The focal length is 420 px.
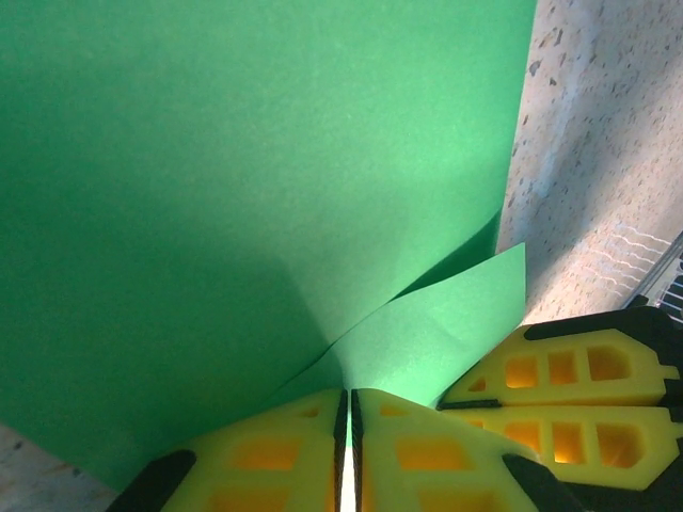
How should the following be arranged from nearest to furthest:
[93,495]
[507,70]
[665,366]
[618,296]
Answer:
[93,495], [507,70], [665,366], [618,296]

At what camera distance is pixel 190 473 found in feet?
0.187

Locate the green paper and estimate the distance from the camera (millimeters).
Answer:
(245, 192), 56 millimeters

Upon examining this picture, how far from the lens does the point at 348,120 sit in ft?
0.202

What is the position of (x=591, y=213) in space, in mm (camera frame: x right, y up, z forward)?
(104, 17, 171)

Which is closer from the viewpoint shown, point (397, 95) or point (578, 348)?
point (397, 95)

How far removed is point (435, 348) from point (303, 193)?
0.232 ft

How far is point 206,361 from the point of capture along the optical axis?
0.063 metres

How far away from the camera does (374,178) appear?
71 millimetres

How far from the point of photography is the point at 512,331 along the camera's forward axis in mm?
143

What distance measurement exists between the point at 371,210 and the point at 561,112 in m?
0.071

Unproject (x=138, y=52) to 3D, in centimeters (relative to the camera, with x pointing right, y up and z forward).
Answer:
(-2.0, 2.0, 4.1)

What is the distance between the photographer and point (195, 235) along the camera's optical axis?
53 millimetres

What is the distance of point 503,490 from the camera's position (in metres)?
0.053

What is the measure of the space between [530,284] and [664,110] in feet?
0.341

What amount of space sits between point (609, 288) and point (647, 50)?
193 mm

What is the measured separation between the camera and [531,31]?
8.4 centimetres

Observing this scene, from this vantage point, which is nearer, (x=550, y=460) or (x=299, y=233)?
(x=299, y=233)
